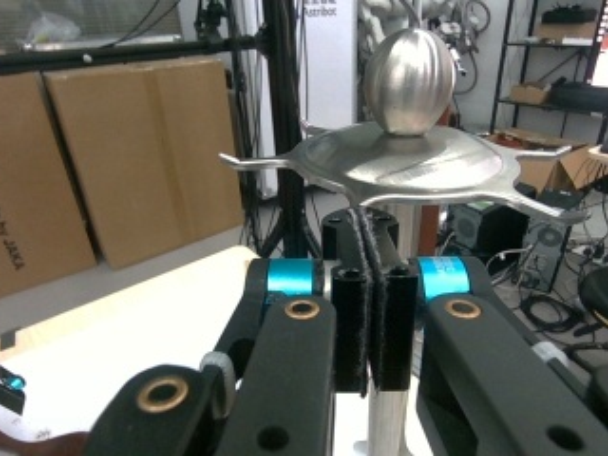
- Could you estimate how far the round steel knob is from the camera in feet? Don't guess: give NOT_FOUND if it isn't shown.
- Approximately 0.5 feet.
- The white worktop at (130, 329): less than 5 feet from camera? True or false? Don't guess: give NOT_FOUND if it isn't shown.
- True.
